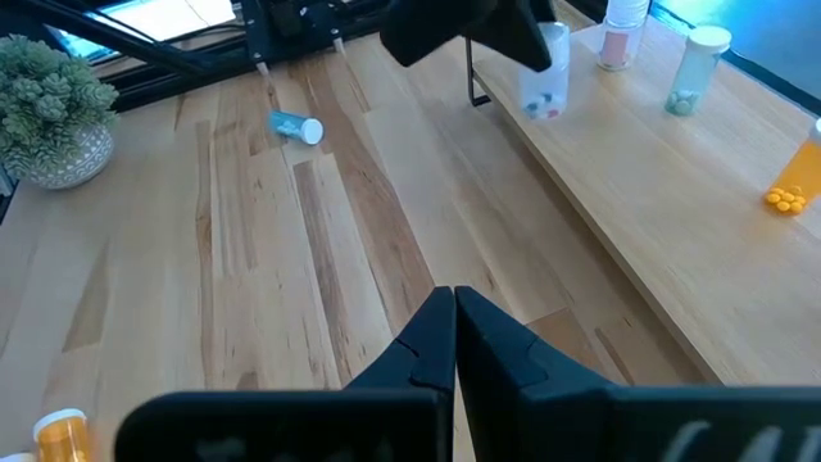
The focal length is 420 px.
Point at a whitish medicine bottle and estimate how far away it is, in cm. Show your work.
Position in the image: (708, 39)
Opposite edges: (682, 63), (710, 77)
Span in pixels = sqrt((710 - 682)**2 + (77 - 63)**2) = 31 px
Physical span ~ 2.3 cm
Depth = focal length * physical span / span in pixels = 420 * 2.3 / 31 = 31.2 cm
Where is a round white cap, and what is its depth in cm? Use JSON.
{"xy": [69, 412], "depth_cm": 28.1}
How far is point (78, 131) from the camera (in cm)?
41.5
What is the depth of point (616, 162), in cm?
31.6
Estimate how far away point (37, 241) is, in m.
0.416
